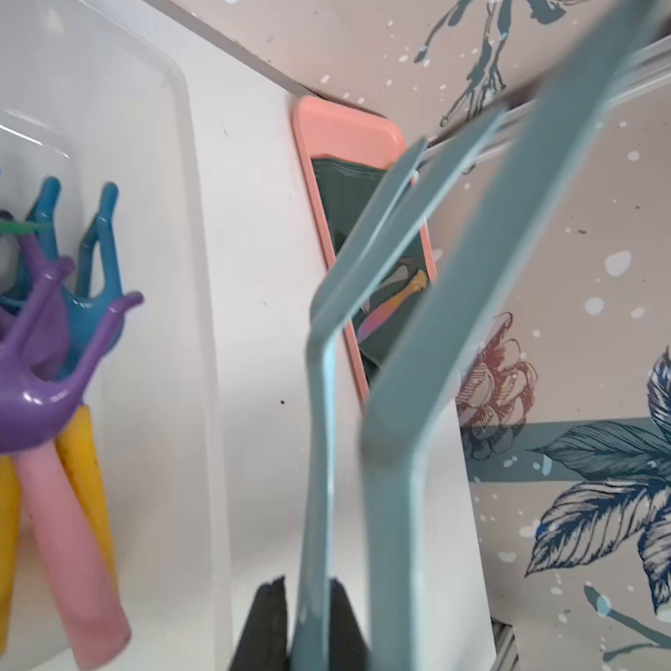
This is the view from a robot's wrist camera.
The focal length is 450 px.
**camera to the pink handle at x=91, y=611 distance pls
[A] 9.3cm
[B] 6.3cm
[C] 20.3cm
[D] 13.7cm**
C

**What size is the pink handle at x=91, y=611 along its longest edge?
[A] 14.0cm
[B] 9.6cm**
B

